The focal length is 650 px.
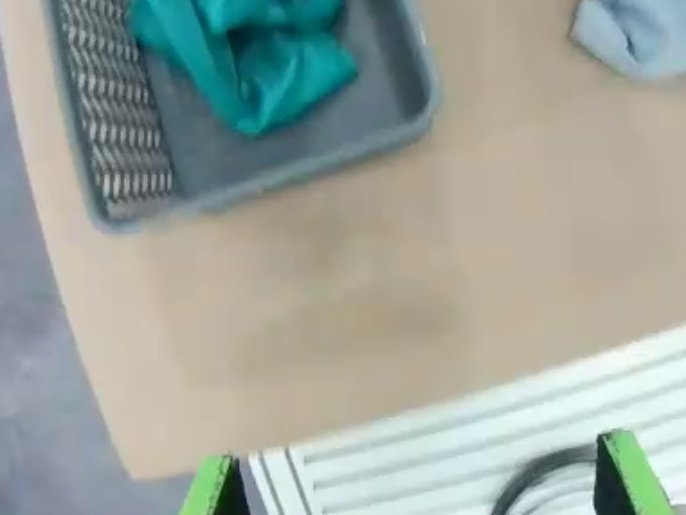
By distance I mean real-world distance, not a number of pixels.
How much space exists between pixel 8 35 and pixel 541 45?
1.532 feet

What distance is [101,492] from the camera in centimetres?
157.3

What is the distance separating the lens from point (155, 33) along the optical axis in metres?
0.47

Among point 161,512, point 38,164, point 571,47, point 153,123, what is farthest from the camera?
point 161,512

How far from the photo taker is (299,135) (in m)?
0.48

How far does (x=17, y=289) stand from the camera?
156.0 centimetres

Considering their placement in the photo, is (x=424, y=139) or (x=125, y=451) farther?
(x=125, y=451)

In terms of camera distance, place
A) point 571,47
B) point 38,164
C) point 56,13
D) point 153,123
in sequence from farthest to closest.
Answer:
point 38,164
point 153,123
point 571,47
point 56,13

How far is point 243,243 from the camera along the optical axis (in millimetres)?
499

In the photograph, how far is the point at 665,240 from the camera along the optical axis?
0.44 meters

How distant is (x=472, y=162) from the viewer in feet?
1.51

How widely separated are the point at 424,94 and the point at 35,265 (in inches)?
54.55

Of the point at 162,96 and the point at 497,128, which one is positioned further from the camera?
the point at 162,96

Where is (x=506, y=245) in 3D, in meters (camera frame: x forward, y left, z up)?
(0.461, -0.118, 0.008)

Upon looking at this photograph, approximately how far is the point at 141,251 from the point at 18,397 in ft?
4.42

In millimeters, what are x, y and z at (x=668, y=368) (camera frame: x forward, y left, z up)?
(580, -319, -111)

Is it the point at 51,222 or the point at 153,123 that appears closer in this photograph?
the point at 153,123

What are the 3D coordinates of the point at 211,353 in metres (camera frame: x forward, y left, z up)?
(0.512, 0.106, -0.077)

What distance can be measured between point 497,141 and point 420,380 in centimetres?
18.7

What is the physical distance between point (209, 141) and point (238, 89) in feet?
0.22

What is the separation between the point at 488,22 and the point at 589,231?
0.559 ft

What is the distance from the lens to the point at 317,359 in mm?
496

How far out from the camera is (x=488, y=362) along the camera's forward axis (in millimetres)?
471
